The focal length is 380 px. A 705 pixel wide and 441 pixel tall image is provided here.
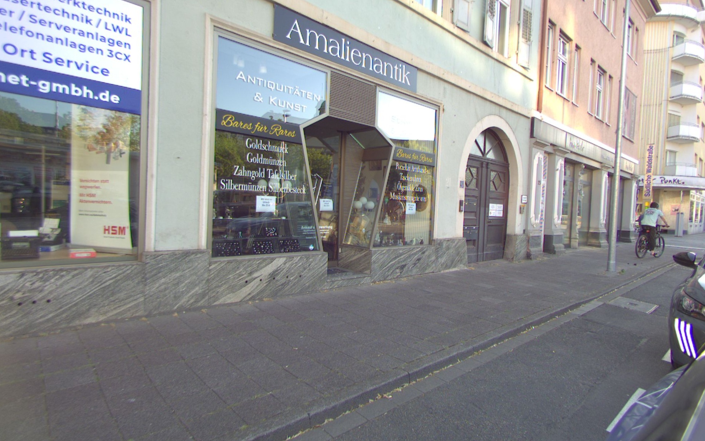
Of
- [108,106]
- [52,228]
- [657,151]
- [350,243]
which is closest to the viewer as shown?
[108,106]

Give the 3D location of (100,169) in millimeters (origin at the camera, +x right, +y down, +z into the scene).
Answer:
(-2782, -542, 4094)

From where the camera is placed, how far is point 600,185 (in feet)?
49.7

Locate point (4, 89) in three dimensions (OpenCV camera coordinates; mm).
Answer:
(-3066, -1115, 3249)

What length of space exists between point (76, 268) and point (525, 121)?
10.2m

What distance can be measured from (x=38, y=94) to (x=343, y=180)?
179 inches

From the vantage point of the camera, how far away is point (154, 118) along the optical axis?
4.06 metres

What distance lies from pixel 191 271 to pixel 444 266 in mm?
5130

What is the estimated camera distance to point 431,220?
7.72m

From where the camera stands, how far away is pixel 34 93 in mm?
3392

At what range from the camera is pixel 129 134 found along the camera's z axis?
411 centimetres

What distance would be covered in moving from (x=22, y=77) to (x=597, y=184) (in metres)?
17.4

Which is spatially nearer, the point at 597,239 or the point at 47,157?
the point at 47,157

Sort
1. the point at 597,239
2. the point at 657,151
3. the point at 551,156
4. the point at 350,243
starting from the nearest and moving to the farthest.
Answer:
1. the point at 350,243
2. the point at 551,156
3. the point at 597,239
4. the point at 657,151

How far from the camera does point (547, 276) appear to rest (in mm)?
7902

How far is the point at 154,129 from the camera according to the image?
4084 mm

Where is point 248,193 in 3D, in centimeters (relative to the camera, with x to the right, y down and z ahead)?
(-171, -43, 618)

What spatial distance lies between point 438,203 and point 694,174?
32137 millimetres

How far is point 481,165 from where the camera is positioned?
9260 millimetres

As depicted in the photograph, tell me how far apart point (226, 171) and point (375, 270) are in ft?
19.5

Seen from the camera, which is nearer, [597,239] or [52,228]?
[52,228]

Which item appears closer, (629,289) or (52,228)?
(52,228)

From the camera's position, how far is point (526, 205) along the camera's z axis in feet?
34.1
